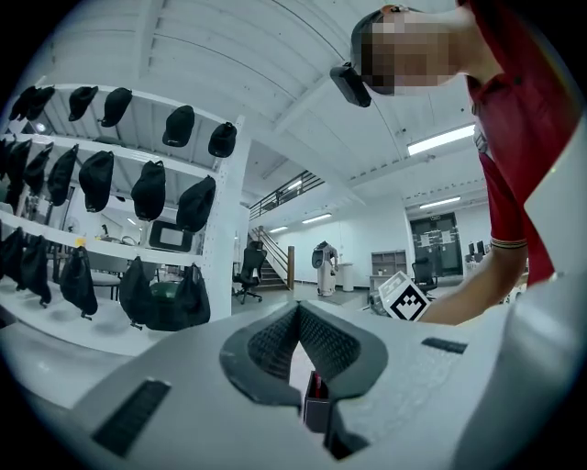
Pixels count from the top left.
Out of the spot at pixel (281, 296) and the spot at pixel (365, 147), which one is the farther away? Answer in a sentence.

In this photo, of the spot at pixel (281, 296) and the spot at pixel (365, 147), the more distant one is the spot at pixel (281, 296).

Distance of the spot at pixel (285, 131) from the lens? Answer in a sentence.

Seen from the camera, the spot at pixel (285, 131) lies at a depth of 1.81 m.

In this photo, does the spot at pixel (291, 126) lie less than 3.5 m from the point the shot was taken from? True or false?

True

how far past the spot at pixel (206, 184) is the spot at pixel (311, 285), depth-wise
Answer in a sentence.

The additional distance from the camera to the spot at pixel (311, 285), beyond the spot at pixel (206, 184), is 3.72 m.

I'm checking: the spot at pixel (342, 238) further than 1.9 m from the camera? True or false?

True

What is the direct line distance between the spot at pixel (206, 184) and the spot at pixel (291, 126)? Reply in plain English.

Straight-line distance, the spot at pixel (206, 184) to the spot at pixel (291, 126): 1.83 m.

What's the spatial distance between the spot at pixel (311, 285) and the spot at pixel (285, 131)? Answer in a sentence.

Measured point to point, the spot at pixel (311, 285) and the spot at pixel (285, 131) are 4.09 m apart.

